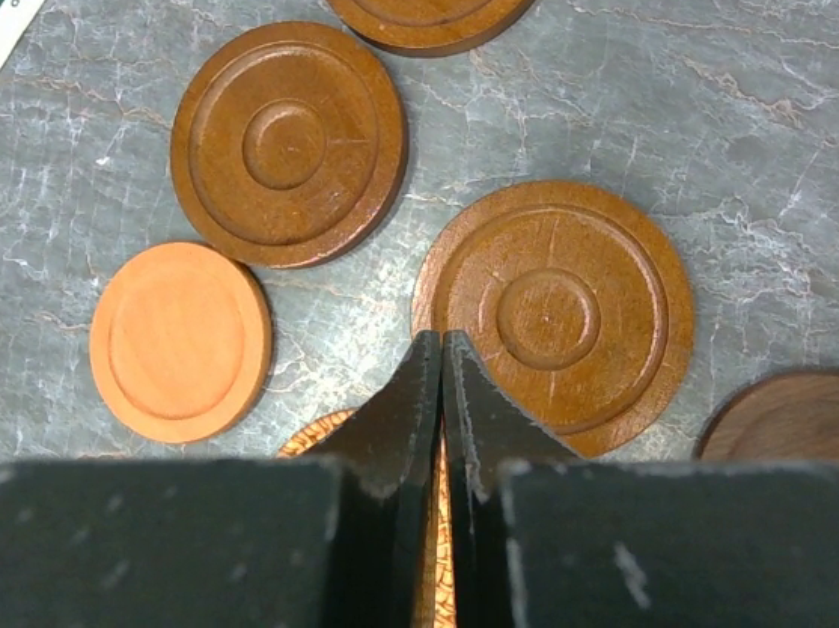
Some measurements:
1. Suppose the image is mirrored across its horizontal midline. Is the brown coaster seen at (289, 130) then right or left of centre?
A: right
B: left
B
2. A person stands in front of the camera, facing it. Which of their hands, left or right, is nearer to the ringed wood coaster seen at (552, 273)?
A: right
B: left
B
3. Measuring x from the photo's centre, increasing to the left, is the brown coaster seen at (289, 130)'s horizontal error negative or positive?
A: positive
B: negative
A
